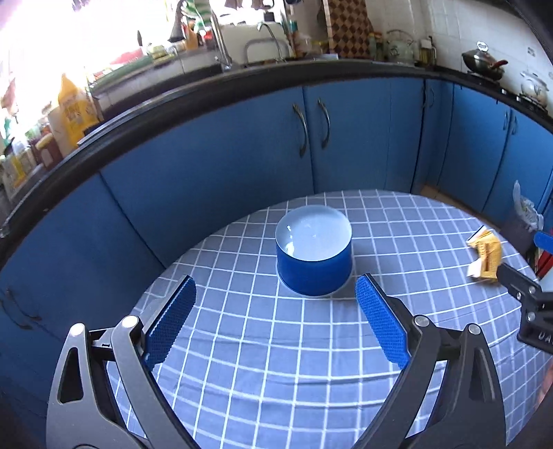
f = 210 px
Estimate the distance from the camera to pixel [168, 160].
(A) 5.1 inches (B) 11.0 inches
B

What is the depth separation between pixel [271, 104] and pixel [401, 147], the farther of the two?
(A) 14.6 inches (B) 9.0 inches (C) 23.7 inches
A

Estimate the camera's range to pixel [220, 100].
(A) 5.6 inches (B) 10.9 inches (C) 21.2 inches (D) 2.9 inches
B

Let me know the depth of pixel [105, 230].
(A) 15.0 inches (B) 6.8 inches (C) 10.1 inches (D) 4.6 inches
C

What's the depth to pixel [183, 142]?
(A) 11.0 inches (B) 48.5 inches (C) 5.2 inches (D) 23.1 inches
A

